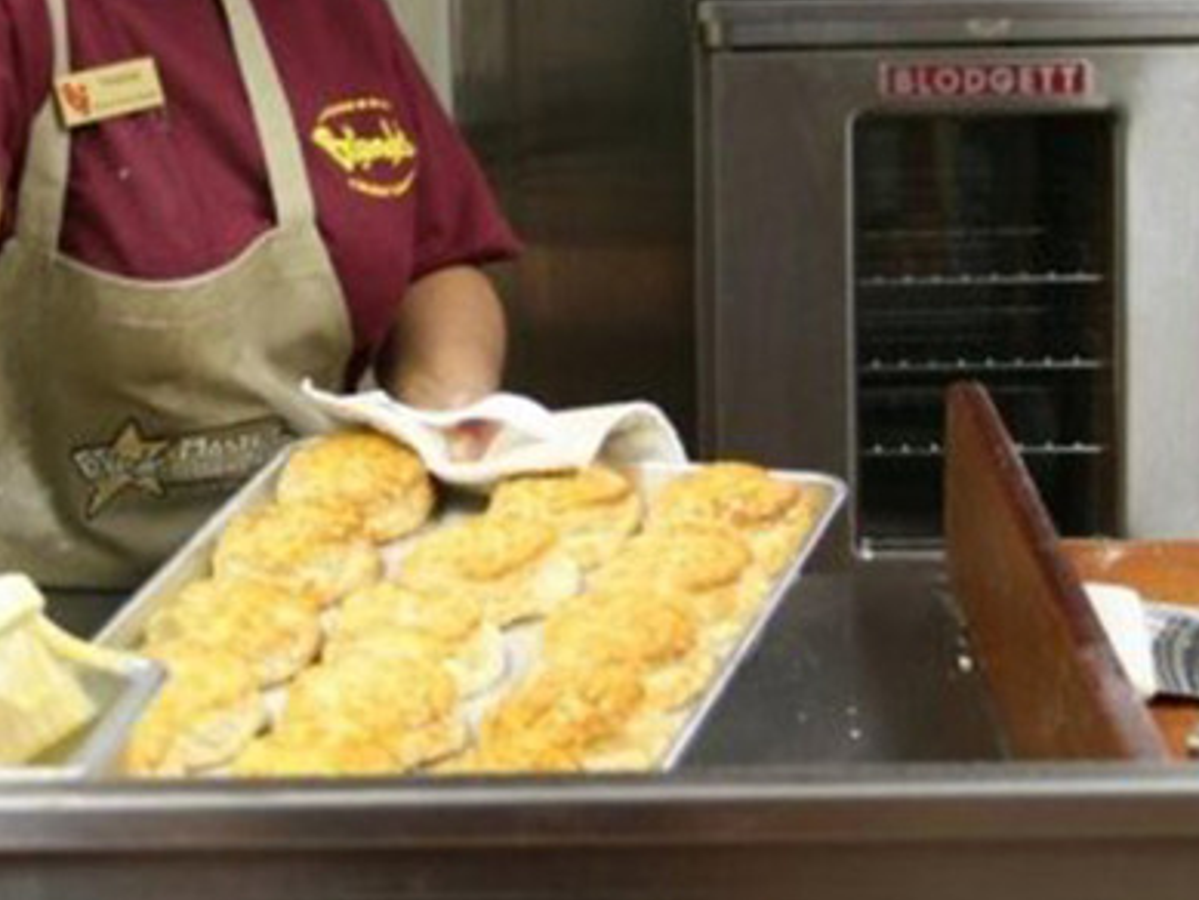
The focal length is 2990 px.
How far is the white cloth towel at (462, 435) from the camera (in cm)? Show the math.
Opposite edges: (309, 425), (682, 442)
Real size: about 24.0 cm
Size in the image = sqrt((682 - 309)^2 + (442 - 425)^2) = 373 px
Depth = focal length * real size / size in the image = 2990 * 24.0 / 373 = 192.4 cm
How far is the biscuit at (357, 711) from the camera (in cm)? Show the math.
Opposite edges: (275, 724), (462, 723)
Real size: about 9.4 cm
Size in the image = sqrt((462 - 275)^2 + (724 - 723)^2) = 187 px
Depth = focal length * real size / size in the image = 2990 * 9.4 / 187 = 150.3 cm
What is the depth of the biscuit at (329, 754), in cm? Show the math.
Opposite edges: (228, 766), (408, 766)
Real size: about 8.6 cm
Size in the image = 408 - 228 = 180 px
Depth = focal length * real size / size in the image = 2990 * 8.6 / 180 = 142.9 cm
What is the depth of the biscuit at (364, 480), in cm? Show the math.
Opposite edges: (289, 452), (432, 513)
Real size: about 9.7 cm
Size in the image = sqrt((432 - 289)^2 + (513 - 452)^2) = 155 px
Depth = focal length * real size / size in the image = 2990 * 9.7 / 155 = 187.1 cm
